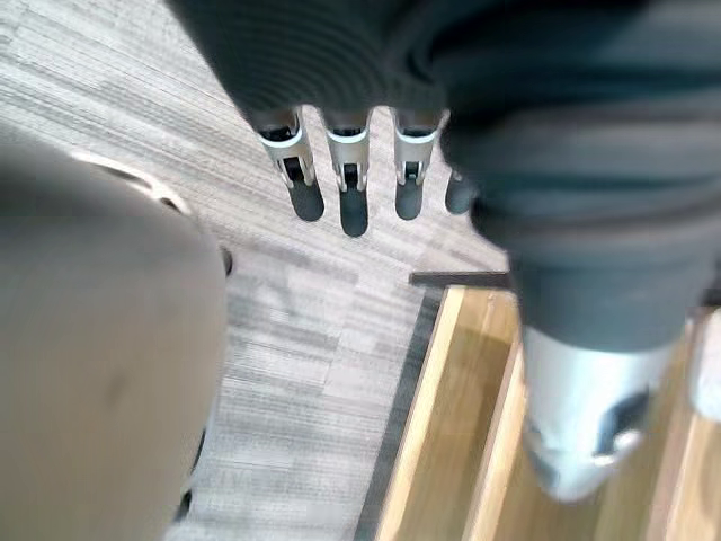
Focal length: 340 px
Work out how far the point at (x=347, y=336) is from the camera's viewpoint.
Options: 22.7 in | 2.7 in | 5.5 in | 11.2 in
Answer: 22.7 in
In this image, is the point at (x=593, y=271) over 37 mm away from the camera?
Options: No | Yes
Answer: Yes
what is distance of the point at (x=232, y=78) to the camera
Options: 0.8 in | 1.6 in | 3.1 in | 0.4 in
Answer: 3.1 in
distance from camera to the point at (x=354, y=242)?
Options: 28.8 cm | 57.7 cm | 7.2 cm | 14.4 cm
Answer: 57.7 cm
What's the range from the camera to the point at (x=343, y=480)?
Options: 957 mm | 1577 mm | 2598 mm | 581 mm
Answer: 581 mm
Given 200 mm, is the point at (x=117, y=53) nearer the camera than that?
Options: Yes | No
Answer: No
